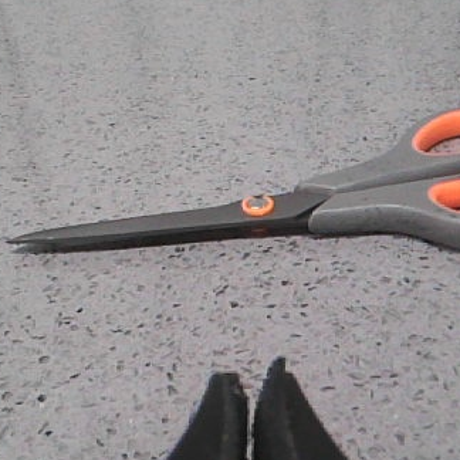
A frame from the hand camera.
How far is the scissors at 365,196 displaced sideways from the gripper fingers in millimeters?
40 millimeters to the right to line up with the scissors at 365,196.
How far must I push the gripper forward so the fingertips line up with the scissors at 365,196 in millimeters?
Something like 122 millimeters.
